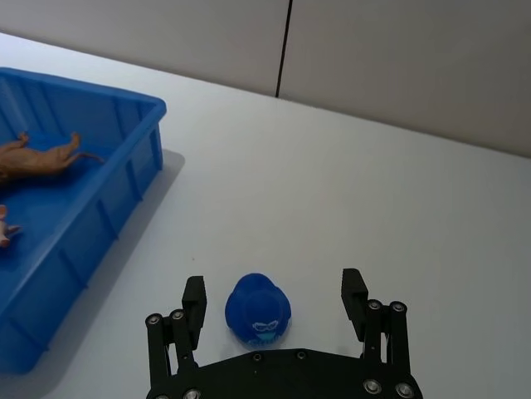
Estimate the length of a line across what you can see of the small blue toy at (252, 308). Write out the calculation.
True size ≈ 4.7 cm
Endpoints: (233, 289), (281, 335)
Size in pixels = √((281 − 233)² + (335 − 289)²) = 66 px
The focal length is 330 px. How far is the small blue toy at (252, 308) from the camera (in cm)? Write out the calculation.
Distance = focal length × true size ÷ size in pixels = 330 × 4.7 ÷ 66 = 23.5 cm
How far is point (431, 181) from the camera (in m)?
0.375
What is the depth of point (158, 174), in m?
0.338
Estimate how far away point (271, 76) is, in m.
0.456
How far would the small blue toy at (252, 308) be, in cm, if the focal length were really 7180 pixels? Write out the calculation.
Distance = focal length × true size ÷ size in pixels = 7180 × 4.7 ÷ 66 = 511.3 cm
